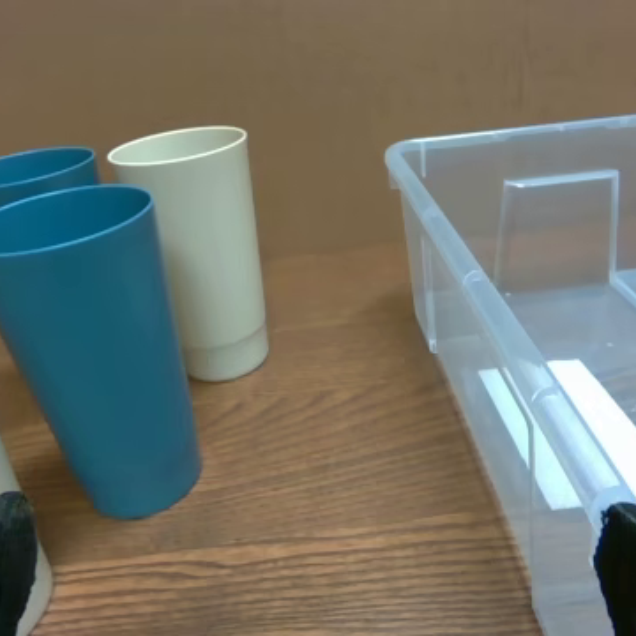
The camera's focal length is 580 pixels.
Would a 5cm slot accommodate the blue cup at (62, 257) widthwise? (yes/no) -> No.
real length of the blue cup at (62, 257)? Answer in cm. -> around 17.9cm
